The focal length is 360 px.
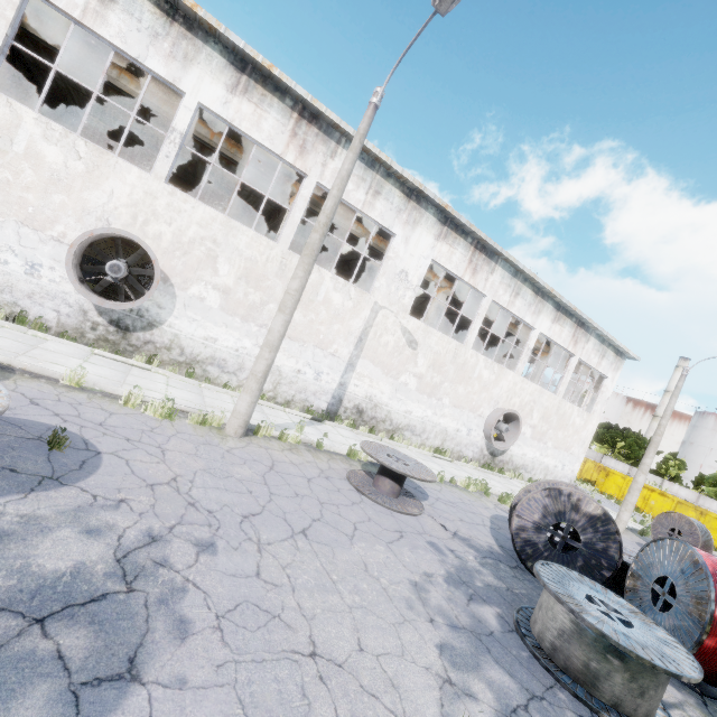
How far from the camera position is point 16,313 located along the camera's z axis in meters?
9.79

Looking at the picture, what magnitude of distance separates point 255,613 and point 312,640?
64 centimetres

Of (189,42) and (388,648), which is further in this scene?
(189,42)

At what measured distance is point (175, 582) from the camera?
367 centimetres

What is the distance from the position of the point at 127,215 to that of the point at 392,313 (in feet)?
31.7

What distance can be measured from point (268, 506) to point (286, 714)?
3.21 m

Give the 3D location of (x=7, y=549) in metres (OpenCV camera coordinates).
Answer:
(-3.18, 1.73, 3.25)

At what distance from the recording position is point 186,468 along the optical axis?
6023mm

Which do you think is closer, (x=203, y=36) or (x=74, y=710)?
(x=74, y=710)

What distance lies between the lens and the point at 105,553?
365 cm

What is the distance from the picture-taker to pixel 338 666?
351 centimetres

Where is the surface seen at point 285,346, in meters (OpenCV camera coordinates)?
(-2.72, -0.44, 13.27)

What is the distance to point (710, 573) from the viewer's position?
19.7 ft

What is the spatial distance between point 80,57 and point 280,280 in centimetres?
934

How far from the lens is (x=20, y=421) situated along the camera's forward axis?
5.33 metres

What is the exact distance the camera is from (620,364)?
76.5 ft

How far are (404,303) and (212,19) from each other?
35.2ft

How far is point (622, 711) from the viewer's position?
4.47 metres

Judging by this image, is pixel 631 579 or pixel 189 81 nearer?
pixel 631 579

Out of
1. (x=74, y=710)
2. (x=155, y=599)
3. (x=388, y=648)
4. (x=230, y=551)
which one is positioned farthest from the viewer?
(x=230, y=551)

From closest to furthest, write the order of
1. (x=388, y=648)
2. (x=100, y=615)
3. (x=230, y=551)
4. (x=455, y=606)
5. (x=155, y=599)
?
(x=100, y=615)
(x=155, y=599)
(x=388, y=648)
(x=230, y=551)
(x=455, y=606)

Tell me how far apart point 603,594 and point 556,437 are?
17860mm

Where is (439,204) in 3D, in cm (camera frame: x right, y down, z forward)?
(330, -626, 1458)
